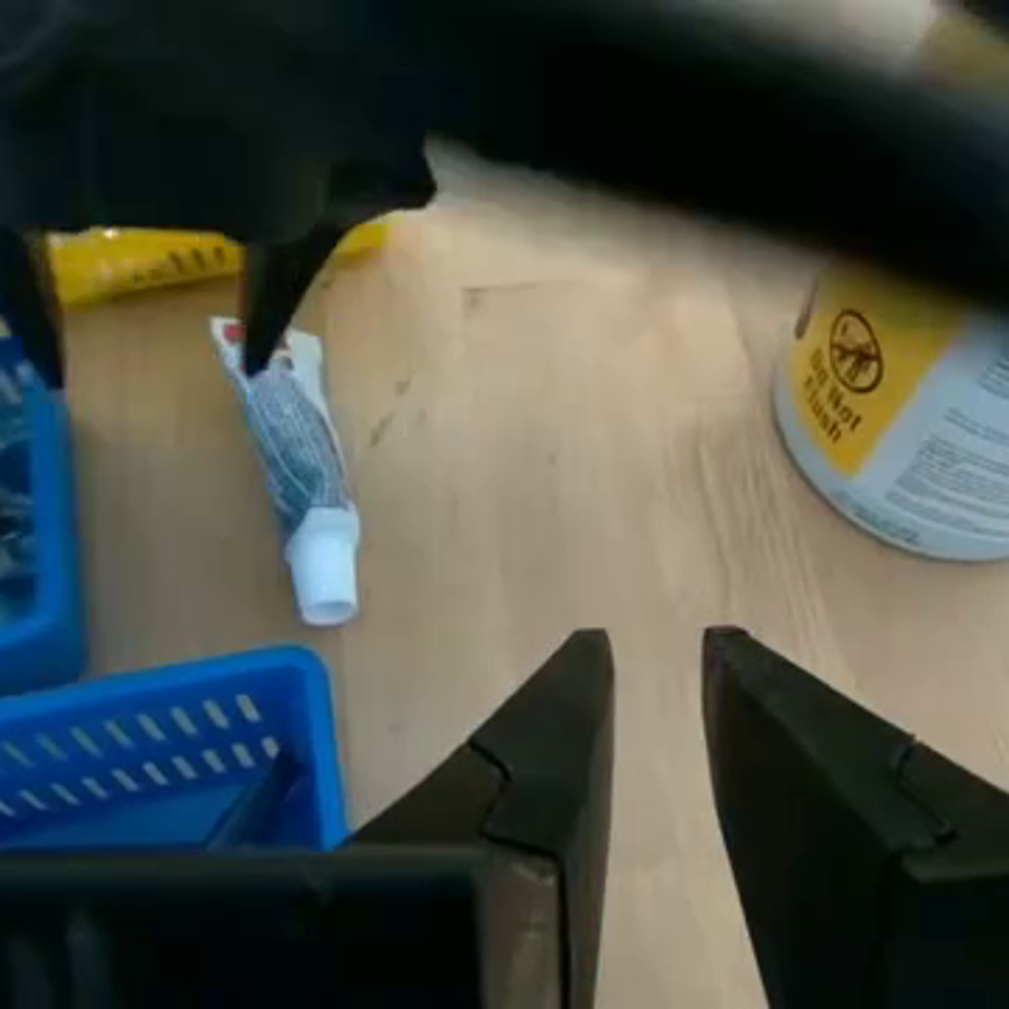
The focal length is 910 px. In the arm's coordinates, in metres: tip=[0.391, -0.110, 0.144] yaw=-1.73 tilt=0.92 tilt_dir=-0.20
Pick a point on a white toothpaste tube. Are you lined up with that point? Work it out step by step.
White toothpaste tube: pixel (284, 390)
Going straight down, the gripper lands at: (570, 883)
Gap right in the picture ≈ -0.088 m
Gap up in the picture ≈ 0.132 m
Picture right, in the arm's axes = (cos(yaw), sin(yaw)) = (cos(-1.73), sin(-1.73)) = (-0.159, -0.987)
Picture up, in the arm's axes = (-sin(yaw), cos(yaw)) = (0.987, -0.159)
Move = gap right × picture right + gap up × picture up = -0.088 × (-0.159, -0.987) + 0.132 × (0.987, -0.159) = (0.144, 0.066) m
Target = tip + move = (0.391, -0.110) + (0.144, 0.066) = (0.535, -0.044) m
Distance to move = √(0.144² + 0.066²) = 0.158 m
Lined up (within 0.02 m)? 0.158 ≥ 0.02, so no
